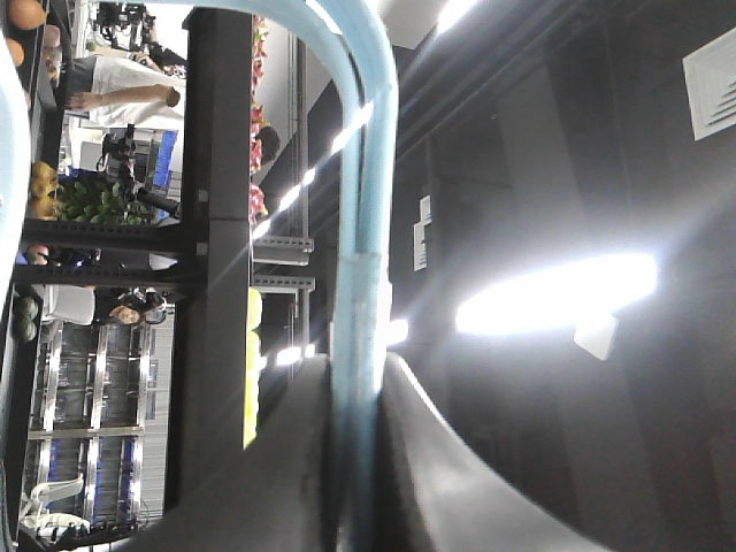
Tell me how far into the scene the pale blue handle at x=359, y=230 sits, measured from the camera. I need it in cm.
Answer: 9.9 centimetres
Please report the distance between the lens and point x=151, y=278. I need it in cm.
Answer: 157.8 centimetres
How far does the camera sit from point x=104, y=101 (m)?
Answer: 2.291 metres
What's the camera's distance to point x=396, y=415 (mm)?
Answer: 94 millimetres
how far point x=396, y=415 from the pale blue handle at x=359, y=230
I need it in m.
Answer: 0.032 metres
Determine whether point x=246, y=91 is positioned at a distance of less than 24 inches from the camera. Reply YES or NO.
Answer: NO
